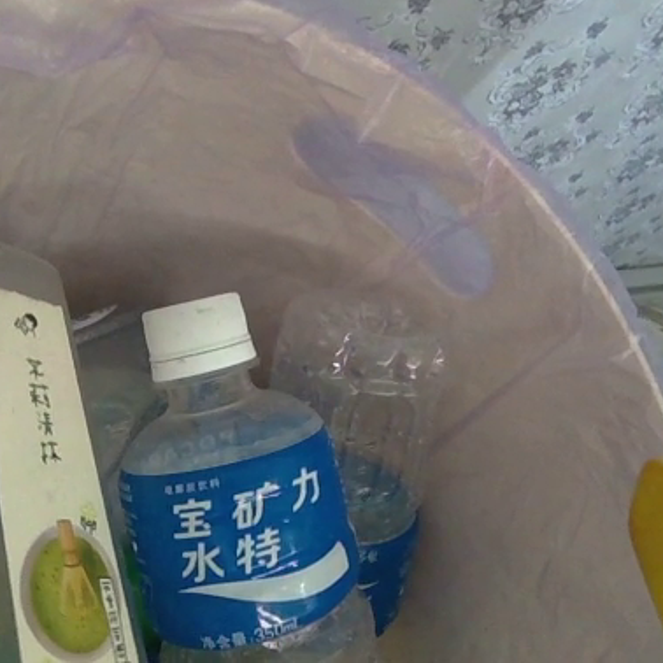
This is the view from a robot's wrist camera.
- From the jaws, how far left or right is the white cap near [200, 337]? Roughly is fine.
- 0.02 m left, more or less.
- Can you confirm the tall cream-white round bin near [181, 132] lies to the right of the end effector?
- no
- how far do the fingers have to go forward to get to the tall cream-white round bin near [181, 132]
Roughly is fine.
- Something like 0.18 m.
